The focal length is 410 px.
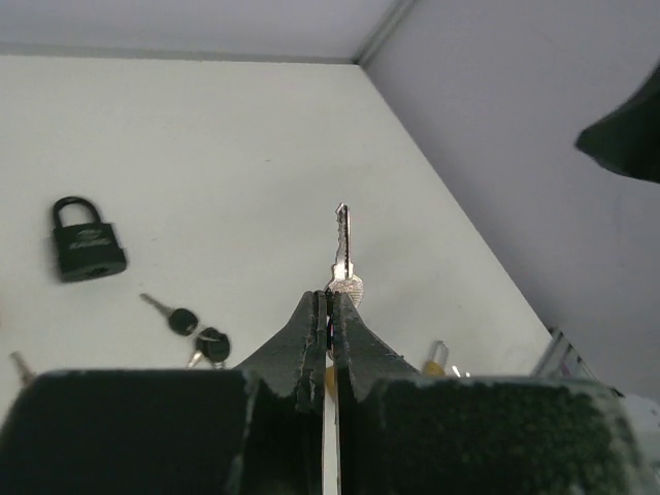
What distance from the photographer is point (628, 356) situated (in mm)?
761

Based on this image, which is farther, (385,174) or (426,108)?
(426,108)

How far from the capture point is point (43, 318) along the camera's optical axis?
1.139ft

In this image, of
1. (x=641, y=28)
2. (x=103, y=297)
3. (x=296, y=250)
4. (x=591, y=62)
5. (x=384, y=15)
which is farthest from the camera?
(x=384, y=15)

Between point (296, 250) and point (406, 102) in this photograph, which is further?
point (406, 102)

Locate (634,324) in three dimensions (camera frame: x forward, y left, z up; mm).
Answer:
(738, -562, -134)

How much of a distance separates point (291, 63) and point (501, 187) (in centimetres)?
47.8

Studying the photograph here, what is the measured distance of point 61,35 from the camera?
489 millimetres

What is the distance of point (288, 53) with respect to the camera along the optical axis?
2.514ft

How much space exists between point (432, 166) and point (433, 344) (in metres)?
0.44

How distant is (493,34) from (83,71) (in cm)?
67.8

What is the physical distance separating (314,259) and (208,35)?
15.37 inches

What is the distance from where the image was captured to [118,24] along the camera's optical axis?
0.52 m

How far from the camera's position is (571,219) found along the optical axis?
75.0cm

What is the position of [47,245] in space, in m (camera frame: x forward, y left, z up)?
(0.376, 0.266, 0.005)

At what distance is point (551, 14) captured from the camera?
2.218ft

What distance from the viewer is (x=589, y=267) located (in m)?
0.76

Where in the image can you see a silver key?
(344,253)
